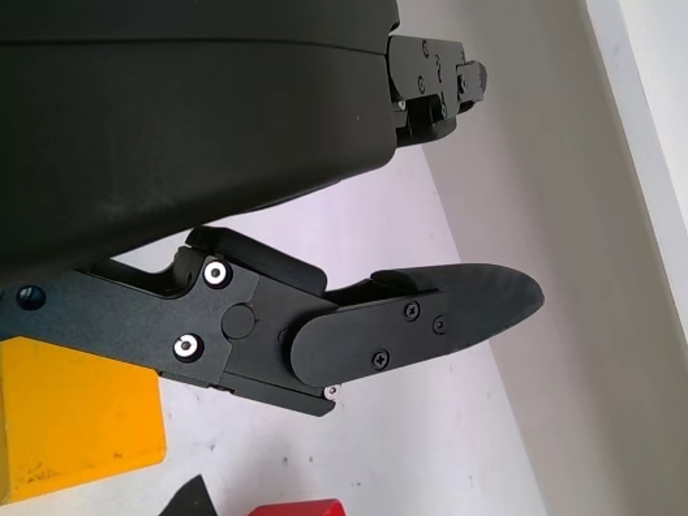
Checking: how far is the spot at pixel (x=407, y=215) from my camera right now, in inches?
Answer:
21.9 inches
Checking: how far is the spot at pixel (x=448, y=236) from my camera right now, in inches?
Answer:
25.8 inches
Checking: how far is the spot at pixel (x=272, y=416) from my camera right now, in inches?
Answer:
11.6 inches
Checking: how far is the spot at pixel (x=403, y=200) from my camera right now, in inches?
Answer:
22.0 inches
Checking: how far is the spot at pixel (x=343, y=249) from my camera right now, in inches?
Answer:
16.7 inches
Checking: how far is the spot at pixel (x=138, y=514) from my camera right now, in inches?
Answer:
8.0 inches
